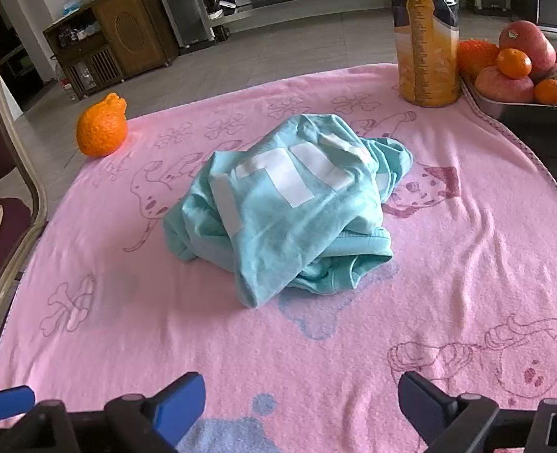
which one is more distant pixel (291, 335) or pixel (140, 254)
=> pixel (140, 254)
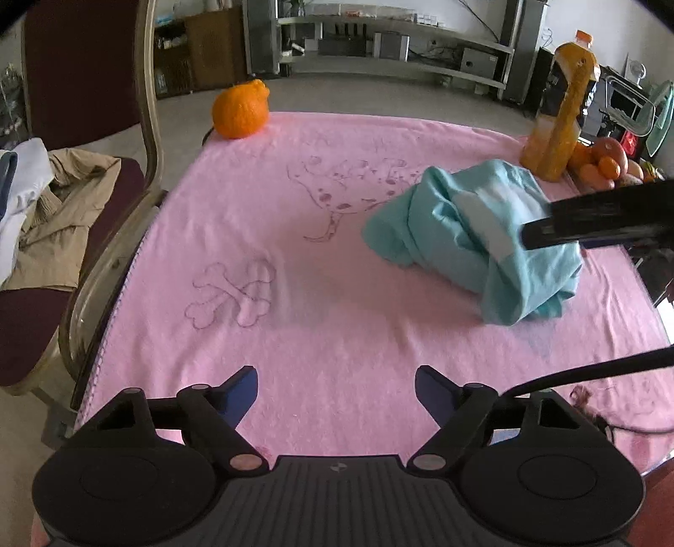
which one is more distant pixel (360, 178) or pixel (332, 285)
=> pixel (360, 178)
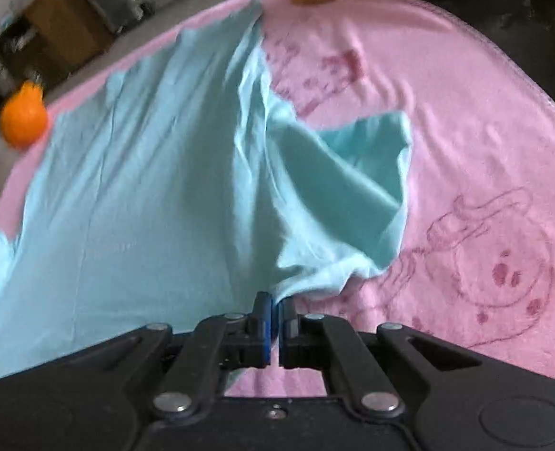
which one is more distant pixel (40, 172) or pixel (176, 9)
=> pixel (176, 9)
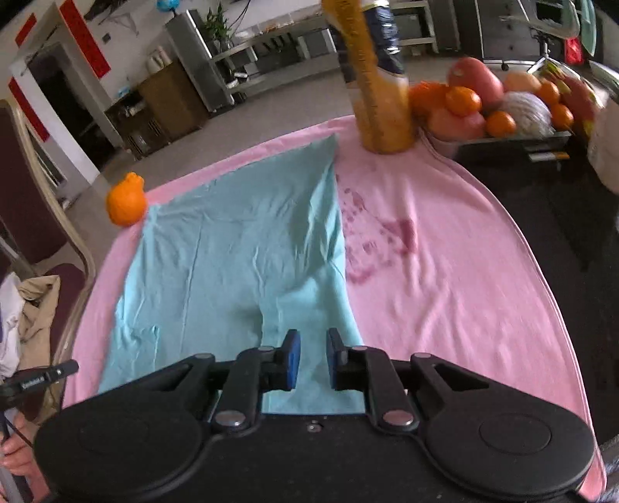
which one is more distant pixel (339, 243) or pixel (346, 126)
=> pixel (346, 126)
